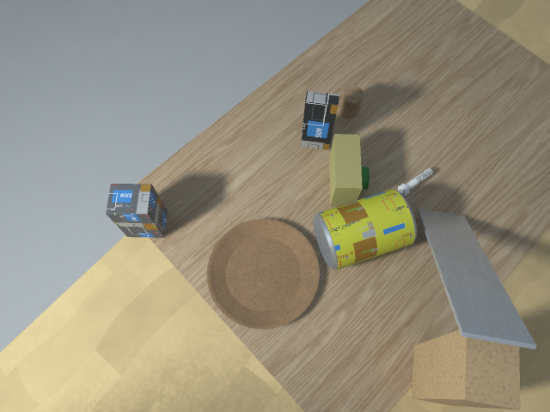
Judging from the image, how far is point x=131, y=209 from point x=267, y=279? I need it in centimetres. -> 19
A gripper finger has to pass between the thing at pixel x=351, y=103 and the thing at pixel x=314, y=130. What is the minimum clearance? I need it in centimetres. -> 5
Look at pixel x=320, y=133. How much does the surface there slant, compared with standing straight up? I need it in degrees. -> 0
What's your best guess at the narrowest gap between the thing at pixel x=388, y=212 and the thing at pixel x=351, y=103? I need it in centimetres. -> 14
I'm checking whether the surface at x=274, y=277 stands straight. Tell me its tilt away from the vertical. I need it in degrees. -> 90
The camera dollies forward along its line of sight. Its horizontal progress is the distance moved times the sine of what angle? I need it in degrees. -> 22
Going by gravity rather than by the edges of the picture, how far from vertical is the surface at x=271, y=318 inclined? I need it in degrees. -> 67
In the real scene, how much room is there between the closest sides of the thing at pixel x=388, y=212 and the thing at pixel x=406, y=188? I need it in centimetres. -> 3
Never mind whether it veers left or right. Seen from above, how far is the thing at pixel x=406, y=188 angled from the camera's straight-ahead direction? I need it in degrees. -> 55
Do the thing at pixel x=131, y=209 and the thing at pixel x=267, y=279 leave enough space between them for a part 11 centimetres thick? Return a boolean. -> false
